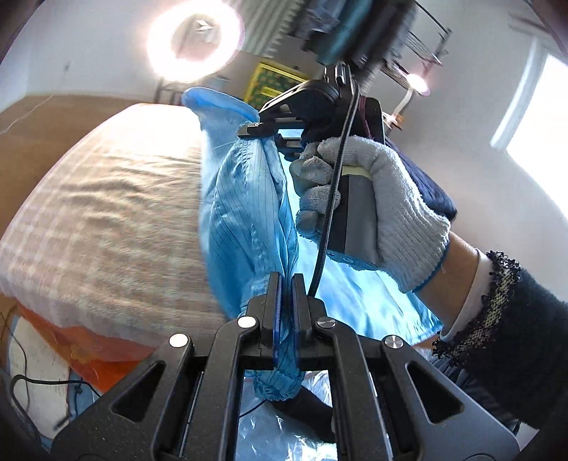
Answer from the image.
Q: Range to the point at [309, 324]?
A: about 7.7 cm
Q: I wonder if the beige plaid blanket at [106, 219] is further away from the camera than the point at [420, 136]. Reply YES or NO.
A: NO
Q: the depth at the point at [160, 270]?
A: about 19.4 cm
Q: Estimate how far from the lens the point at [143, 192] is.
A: about 26.1 cm
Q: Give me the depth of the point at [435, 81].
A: about 116.5 cm
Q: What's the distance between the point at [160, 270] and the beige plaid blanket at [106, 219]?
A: about 11.2 cm
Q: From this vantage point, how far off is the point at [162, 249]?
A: about 21.2 cm
